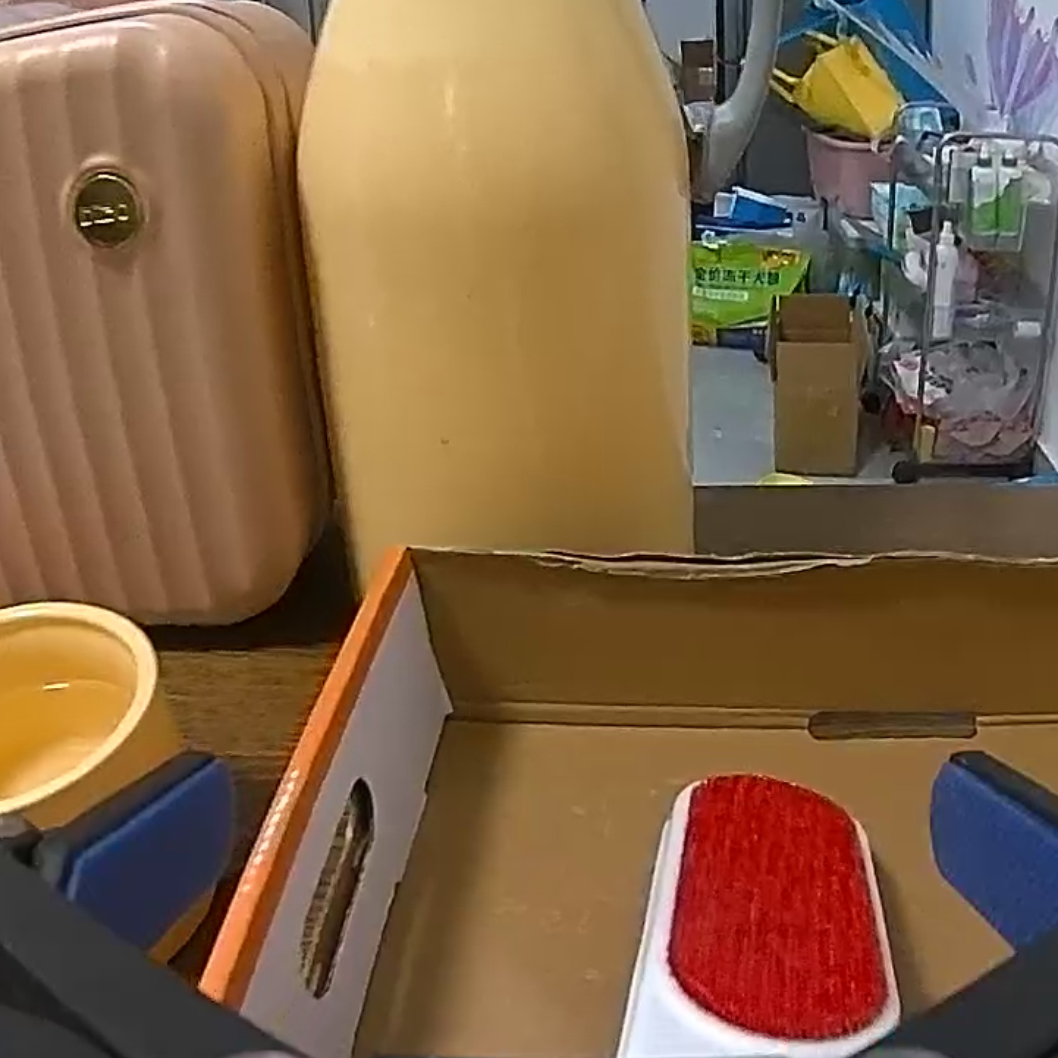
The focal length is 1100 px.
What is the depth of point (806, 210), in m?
2.652
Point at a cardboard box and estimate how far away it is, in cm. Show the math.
Position in the image: (813, 330)
Endpoints: (774, 385), (863, 385)
Size in the image = 863 - 774 = 89 px
True size: about 17.1 cm
Distance = focal length * true size / size in the image = 1100 * 17.1 / 89 = 211.3 cm
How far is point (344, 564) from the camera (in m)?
0.455
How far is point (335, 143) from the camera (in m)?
0.333
